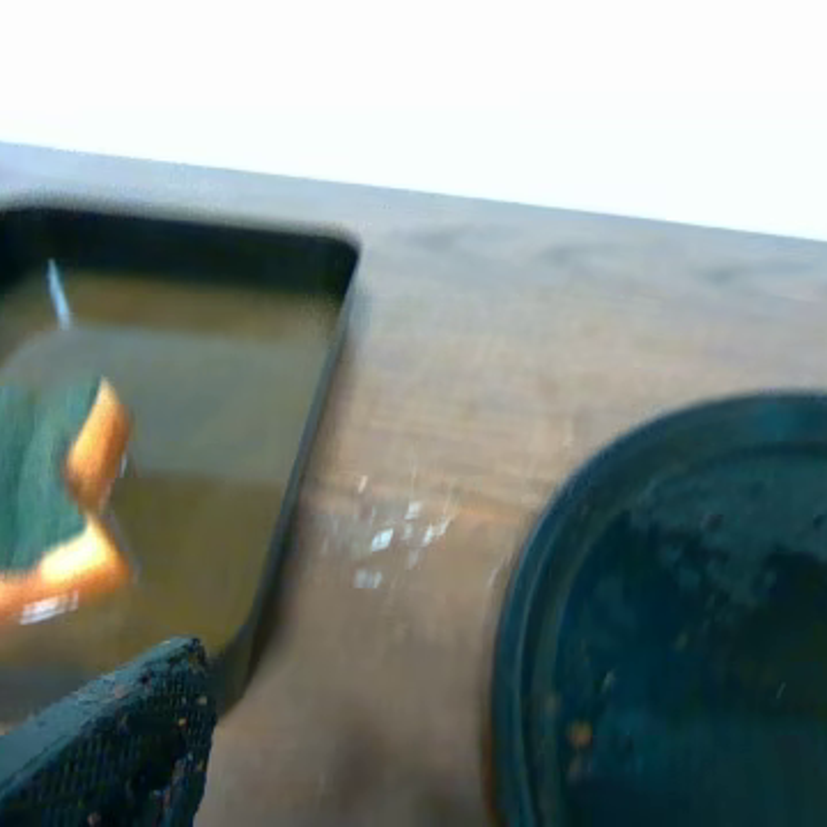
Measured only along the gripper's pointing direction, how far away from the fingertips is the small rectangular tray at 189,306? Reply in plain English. The approach-axis offset between the TCP and the small rectangular tray at 189,306 is 30.1 centimetres.
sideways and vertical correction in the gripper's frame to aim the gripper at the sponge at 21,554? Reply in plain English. To center the sponge at 21,554 on the tool axis, the gripper moves 15.6 centimetres to the left and 6.8 centimetres down.
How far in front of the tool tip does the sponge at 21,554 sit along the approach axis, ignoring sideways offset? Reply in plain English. Only counting the approach direction, the sponge at 21,554 is forward of the fingertip plane by 11.6 centimetres.
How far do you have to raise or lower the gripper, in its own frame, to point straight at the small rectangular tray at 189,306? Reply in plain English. In gripper coordinates, the vertical correction needed to align with the small rectangular tray at 189,306 is 4.8 centimetres down.
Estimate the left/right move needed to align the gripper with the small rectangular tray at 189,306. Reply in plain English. To be in line with the small rectangular tray at 189,306, the fingertips should slide 17.5 centimetres to the left.
